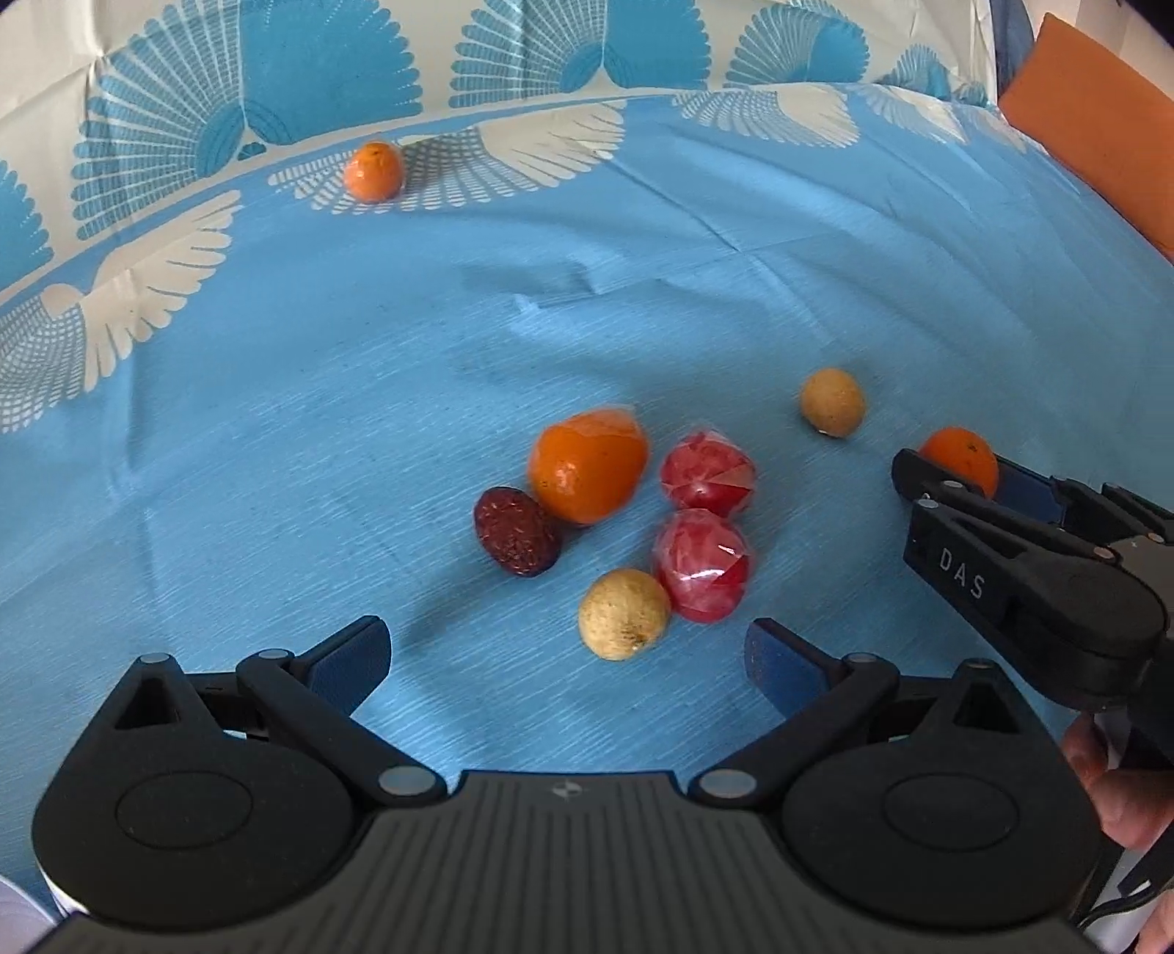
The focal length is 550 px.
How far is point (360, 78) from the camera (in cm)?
29.3
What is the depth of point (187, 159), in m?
0.258
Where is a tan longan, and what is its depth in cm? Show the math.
Location: (624, 615)
Opposite edges: (581, 639), (663, 588)
Span in the image = sqrt((663 - 581)^2 + (639 - 588)^2) = 97 px
Physical span ≈ 2.7 cm
Distance = focal length * physical span / span in the image = 550 * 2.7 / 97 = 15.3 cm
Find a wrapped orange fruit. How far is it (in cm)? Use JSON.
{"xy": [588, 467], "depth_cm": 16.5}
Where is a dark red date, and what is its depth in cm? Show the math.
Location: (517, 531)
Opposite edges: (481, 496), (550, 566)
Span in the image = sqrt((550 - 481)^2 + (566 - 496)^2) = 98 px
Physical span ≈ 3.1 cm
Distance = focal length * physical span / span in the image = 550 * 3.1 / 98 = 17.4 cm
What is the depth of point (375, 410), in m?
0.203
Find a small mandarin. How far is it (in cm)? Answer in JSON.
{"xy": [374, 172], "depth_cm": 27.1}
